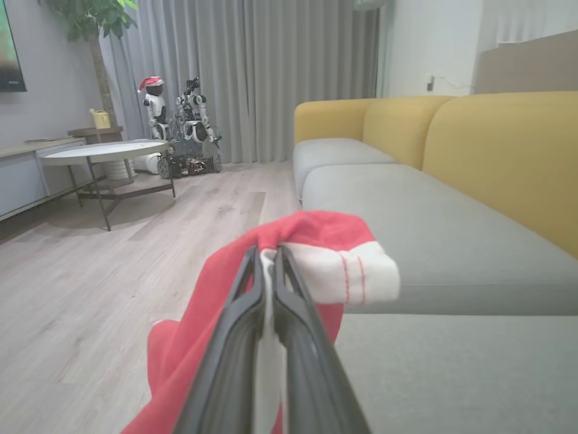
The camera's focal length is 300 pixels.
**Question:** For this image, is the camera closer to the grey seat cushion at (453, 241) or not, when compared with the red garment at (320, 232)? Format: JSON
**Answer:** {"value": false}

